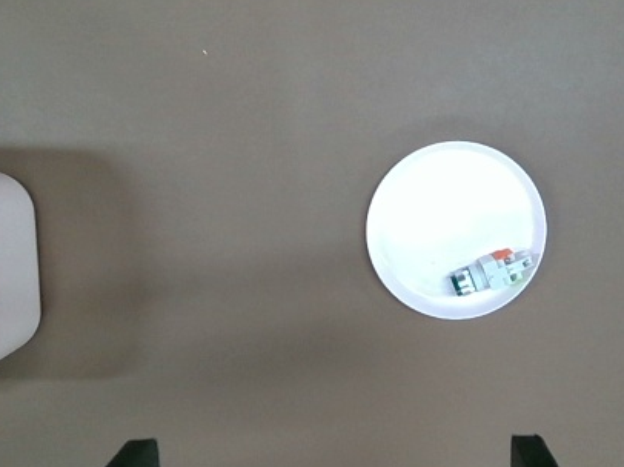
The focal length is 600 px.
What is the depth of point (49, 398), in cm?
67.5
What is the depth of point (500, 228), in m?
0.63
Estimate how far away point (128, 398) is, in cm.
67.1
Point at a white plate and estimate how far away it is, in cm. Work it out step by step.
Pixel: (455, 202)
Opposite edges: (393, 293), (518, 168)
Apparent size = √((518 - 393)² + (293 - 168)²) = 177 px
Real size ≈ 18.4 cm
Depth = focal length × real size / apparent size = 600 × 18.4 / 177 = 62.4 cm
